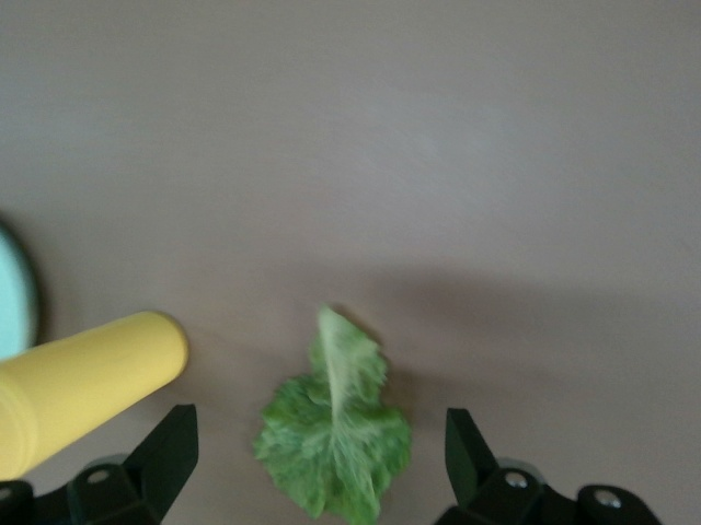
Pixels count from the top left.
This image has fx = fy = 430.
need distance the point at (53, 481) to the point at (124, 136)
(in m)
About 0.330 metres, straight-line.
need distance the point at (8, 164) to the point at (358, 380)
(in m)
About 0.356 metres, straight-line.
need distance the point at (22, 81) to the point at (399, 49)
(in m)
About 0.318 metres, straight-line.
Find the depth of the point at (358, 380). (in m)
Roughly 0.304 metres from the viewpoint.
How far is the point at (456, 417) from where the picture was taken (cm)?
That's 15.0 centimetres.
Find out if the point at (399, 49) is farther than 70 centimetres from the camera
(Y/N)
N
